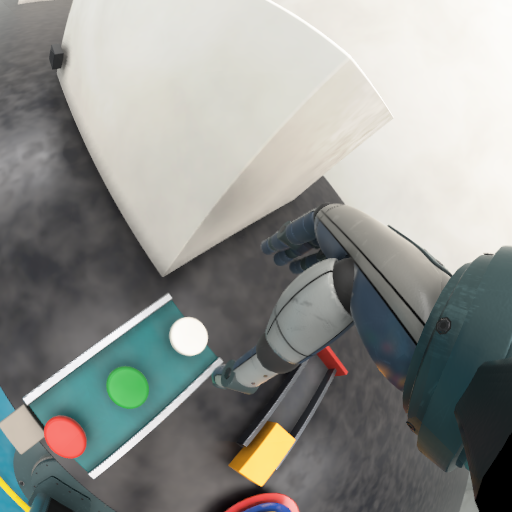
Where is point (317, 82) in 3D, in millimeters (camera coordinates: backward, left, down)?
(-101, -33, -93)

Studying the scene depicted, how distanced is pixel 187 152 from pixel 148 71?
10.1 centimetres

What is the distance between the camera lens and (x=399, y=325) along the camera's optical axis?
0.171ft

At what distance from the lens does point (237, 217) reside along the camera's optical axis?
0.302m

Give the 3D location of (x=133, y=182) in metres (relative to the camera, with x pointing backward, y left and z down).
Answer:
(-0.252, 0.149, -0.089)

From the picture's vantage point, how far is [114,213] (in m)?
0.305

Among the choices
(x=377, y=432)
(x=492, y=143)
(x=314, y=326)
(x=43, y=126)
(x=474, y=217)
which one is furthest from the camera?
(x=474, y=217)

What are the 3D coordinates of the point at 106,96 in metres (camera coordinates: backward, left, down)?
(-0.215, 0.194, -0.207)

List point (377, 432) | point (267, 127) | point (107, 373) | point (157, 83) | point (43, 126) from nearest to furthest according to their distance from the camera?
point (267, 127) → point (157, 83) → point (107, 373) → point (43, 126) → point (377, 432)

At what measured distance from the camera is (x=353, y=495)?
0.297 m

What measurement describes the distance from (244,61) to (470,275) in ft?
0.523

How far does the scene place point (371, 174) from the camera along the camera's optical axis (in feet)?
3.771

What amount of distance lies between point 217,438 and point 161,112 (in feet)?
1.262

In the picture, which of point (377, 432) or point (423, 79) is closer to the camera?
point (377, 432)

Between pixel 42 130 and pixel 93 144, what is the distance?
0.459 feet

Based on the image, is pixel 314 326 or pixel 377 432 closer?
pixel 314 326

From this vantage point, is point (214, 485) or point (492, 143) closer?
point (214, 485)

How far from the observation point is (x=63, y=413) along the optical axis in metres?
0.144

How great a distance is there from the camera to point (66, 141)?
288 mm

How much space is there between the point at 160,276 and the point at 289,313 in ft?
0.881

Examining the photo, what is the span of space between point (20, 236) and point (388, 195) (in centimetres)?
144.0

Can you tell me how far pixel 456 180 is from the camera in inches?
34.13

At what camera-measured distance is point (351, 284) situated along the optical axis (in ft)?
0.249
